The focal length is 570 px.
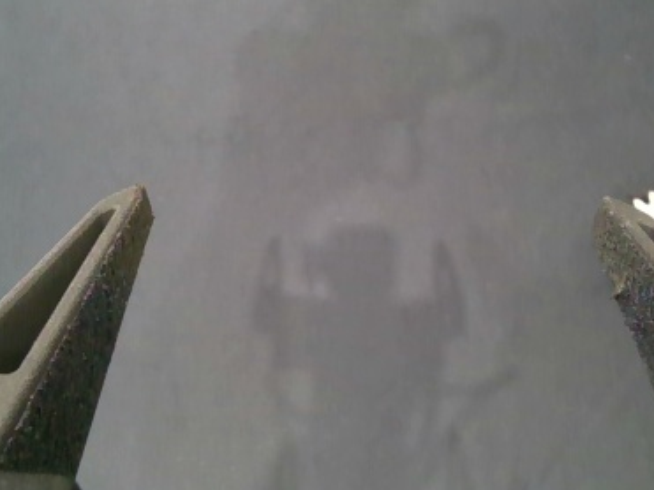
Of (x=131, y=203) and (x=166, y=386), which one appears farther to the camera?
(x=166, y=386)

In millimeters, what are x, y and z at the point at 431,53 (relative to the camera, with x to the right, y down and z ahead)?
(68, -125, 369)

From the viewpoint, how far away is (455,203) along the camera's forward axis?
1.224 ft

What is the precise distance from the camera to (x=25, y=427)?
0.073 m

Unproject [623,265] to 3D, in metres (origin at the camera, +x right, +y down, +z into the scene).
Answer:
(0.058, 0.004, 0.113)

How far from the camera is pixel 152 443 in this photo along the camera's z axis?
38.8 cm

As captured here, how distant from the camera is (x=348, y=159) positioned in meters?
0.374

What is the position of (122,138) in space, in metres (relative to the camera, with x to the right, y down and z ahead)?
(-0.136, -0.071, 0.378)

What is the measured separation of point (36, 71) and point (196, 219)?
0.148m

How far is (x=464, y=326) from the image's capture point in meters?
0.376

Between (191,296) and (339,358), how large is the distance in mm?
107

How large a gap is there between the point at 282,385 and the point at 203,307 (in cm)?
7.4

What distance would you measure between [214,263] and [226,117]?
0.097 metres

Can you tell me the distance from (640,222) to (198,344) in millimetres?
317

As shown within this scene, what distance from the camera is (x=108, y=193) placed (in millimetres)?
380

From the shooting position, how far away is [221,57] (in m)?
0.374

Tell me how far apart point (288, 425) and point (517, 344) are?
0.160 metres

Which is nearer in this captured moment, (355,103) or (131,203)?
(131,203)

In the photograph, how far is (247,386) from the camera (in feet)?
1.259

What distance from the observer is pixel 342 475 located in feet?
1.257
